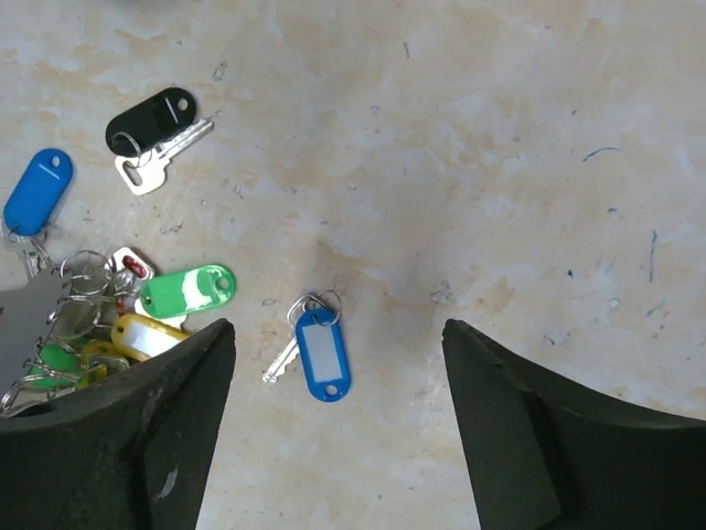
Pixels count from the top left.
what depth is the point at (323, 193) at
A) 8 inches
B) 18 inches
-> A)
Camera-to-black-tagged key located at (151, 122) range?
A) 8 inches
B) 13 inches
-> A)
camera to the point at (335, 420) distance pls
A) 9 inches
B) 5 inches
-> A)
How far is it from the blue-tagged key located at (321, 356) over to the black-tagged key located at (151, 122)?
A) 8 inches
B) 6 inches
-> B)
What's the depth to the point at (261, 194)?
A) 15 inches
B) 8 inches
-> B)
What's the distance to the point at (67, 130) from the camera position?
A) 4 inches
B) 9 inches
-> B)
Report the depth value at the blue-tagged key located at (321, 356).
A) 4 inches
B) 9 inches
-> B)
